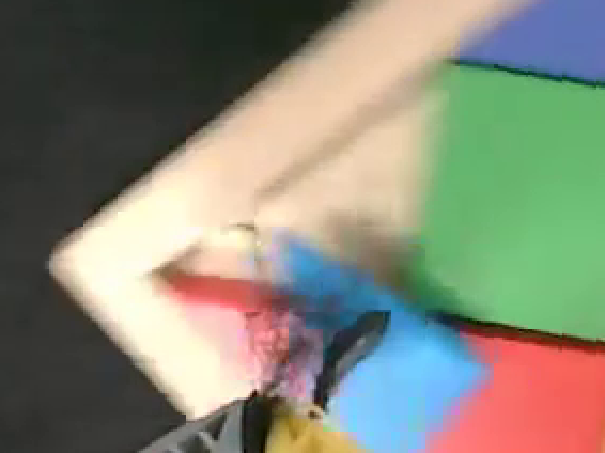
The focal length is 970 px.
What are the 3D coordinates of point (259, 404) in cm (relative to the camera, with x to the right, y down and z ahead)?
(-0.5, 2.3, 12.4)

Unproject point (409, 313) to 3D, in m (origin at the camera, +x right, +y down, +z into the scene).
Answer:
(0.015, 0.012, 0.137)

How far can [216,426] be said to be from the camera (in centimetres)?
11.8

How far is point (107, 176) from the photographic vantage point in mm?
141

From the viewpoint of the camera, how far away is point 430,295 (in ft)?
0.449

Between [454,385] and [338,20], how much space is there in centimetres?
5.4

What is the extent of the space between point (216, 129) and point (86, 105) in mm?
20

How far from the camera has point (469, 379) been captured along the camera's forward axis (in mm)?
139

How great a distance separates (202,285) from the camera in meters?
0.138

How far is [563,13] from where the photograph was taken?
0.403 ft

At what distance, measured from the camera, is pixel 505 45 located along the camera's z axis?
12.5 cm

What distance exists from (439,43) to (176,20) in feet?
0.117

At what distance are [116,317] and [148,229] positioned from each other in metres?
0.014

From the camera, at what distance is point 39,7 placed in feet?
0.438

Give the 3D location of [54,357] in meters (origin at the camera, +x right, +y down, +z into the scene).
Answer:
(-0.039, 0.021, 0.152)

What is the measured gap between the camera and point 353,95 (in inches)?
5.04

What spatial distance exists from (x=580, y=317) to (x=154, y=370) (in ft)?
0.203
